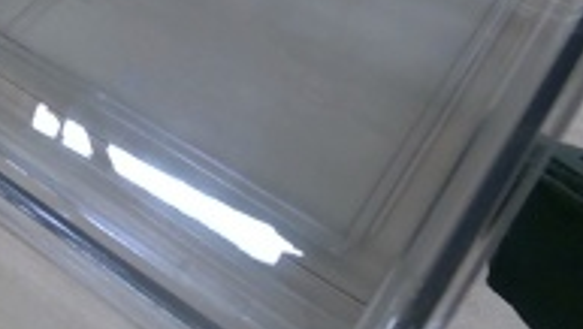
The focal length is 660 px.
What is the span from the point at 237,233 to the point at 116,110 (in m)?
0.050

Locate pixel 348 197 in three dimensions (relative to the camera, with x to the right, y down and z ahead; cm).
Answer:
(1.3, 0.8, 17.1)

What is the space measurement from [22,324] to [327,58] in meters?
0.110

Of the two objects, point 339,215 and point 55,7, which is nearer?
point 339,215

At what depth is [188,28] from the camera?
195 mm

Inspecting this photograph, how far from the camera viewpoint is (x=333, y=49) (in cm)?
19.5

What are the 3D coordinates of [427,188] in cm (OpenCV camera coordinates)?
(3.3, 0.6, 17.4)

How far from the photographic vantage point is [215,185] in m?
0.169

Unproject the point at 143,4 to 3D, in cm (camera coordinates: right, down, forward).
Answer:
(-4.6, -5.0, 19.8)

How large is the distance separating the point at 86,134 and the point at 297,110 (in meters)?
0.058

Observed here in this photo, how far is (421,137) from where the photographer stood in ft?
0.598

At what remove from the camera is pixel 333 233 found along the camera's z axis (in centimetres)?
16.5

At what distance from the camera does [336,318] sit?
0.149 metres

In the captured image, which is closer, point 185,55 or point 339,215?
point 339,215

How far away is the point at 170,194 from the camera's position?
16.7 cm

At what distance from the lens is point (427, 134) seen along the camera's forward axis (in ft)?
0.599

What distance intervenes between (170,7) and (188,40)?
0.015 m

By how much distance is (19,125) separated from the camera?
0.568 feet

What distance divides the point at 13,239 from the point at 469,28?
0.466ft

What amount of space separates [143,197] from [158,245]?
0.047 ft
